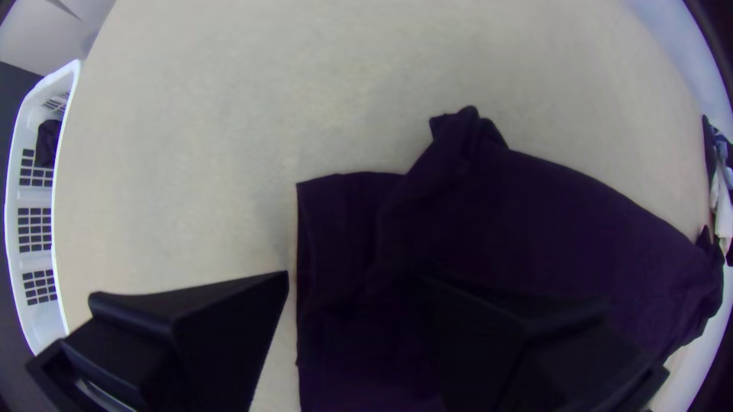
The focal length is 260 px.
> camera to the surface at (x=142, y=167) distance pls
About 123 mm.
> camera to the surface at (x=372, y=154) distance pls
About 116 mm.
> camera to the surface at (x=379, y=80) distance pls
About 115 mm.
